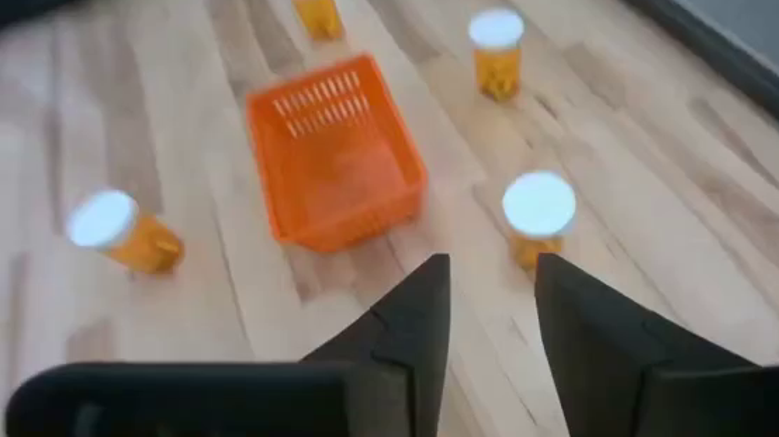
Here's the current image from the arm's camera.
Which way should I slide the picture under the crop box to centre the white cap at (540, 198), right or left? left
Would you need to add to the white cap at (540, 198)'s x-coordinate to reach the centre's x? no
